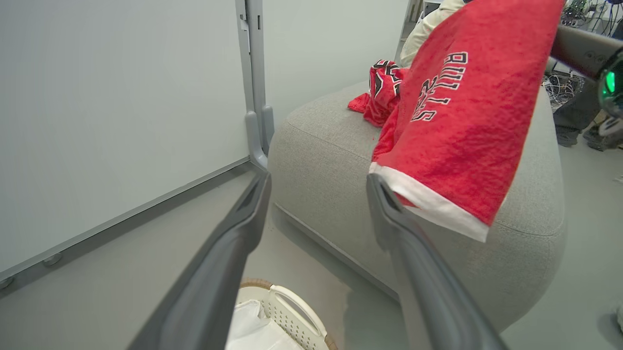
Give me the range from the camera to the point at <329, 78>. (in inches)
The point at <329, 78> is at a depth of 38.0 in.

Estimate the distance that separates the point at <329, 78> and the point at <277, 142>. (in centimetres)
The point at <277, 142> lies at a distance from the point at <329, 78> of about 57.1 cm.

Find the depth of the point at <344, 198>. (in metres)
The distance between the lens and the point at <344, 198> is 0.442 m.

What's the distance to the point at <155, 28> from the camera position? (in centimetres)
The distance between the lens and the point at <155, 28> is 47.5 cm.

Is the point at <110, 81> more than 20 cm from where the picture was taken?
yes

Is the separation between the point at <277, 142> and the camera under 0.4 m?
no

